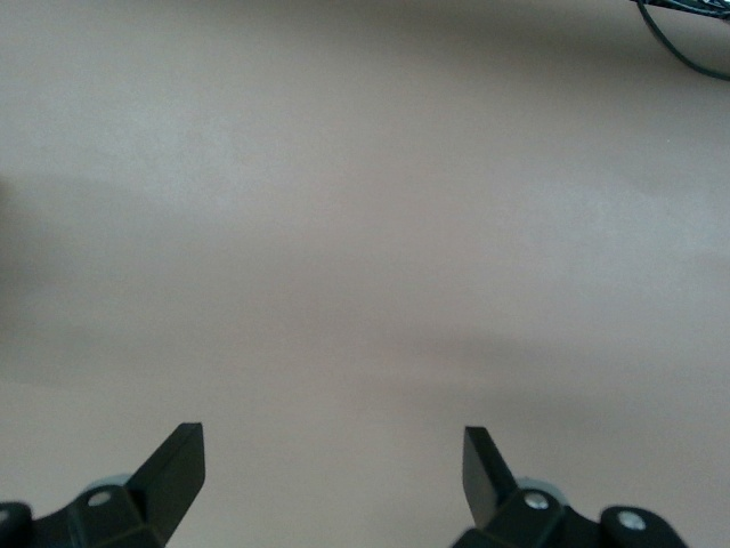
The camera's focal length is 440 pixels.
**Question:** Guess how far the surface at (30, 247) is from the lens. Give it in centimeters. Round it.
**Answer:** 55

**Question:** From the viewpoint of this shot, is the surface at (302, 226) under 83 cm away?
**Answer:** yep

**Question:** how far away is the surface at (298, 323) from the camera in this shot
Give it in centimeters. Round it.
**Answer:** 57

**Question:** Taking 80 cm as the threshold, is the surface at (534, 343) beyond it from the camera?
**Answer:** nope

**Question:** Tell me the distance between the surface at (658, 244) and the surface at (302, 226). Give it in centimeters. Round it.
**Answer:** 46

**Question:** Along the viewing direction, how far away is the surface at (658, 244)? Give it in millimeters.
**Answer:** 573

